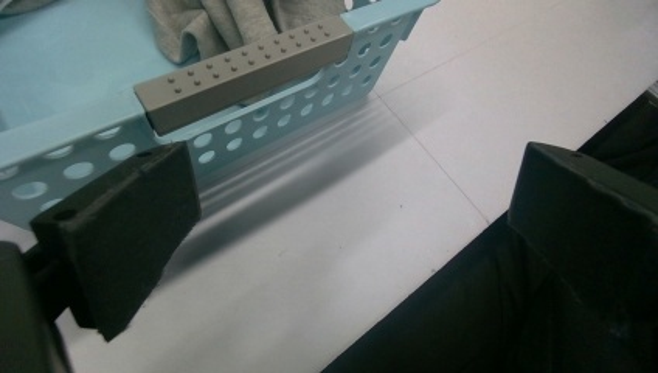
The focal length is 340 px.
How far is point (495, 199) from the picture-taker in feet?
0.684

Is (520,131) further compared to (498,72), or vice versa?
(498,72)

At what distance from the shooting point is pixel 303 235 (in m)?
0.176

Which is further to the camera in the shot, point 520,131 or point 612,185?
point 520,131

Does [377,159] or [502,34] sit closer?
[377,159]

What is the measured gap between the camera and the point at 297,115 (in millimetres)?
181

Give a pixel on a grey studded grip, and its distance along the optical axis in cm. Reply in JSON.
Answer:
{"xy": [244, 73], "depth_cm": 10.8}

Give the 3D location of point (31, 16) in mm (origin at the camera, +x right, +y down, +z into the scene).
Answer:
(-176, -101, 198)

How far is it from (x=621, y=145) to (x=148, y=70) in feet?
1.387

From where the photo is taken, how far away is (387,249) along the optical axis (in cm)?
18.1

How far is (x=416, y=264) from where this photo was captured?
0.591 ft

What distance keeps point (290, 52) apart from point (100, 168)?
0.245ft

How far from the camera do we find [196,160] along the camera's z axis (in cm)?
15.8

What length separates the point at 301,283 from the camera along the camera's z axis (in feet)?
0.543

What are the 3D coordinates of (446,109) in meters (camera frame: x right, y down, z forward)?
(0.081, -0.053, 0.232)

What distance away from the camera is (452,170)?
21.2cm

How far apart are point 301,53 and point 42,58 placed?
0.557 feet

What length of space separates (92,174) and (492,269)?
10.73 inches
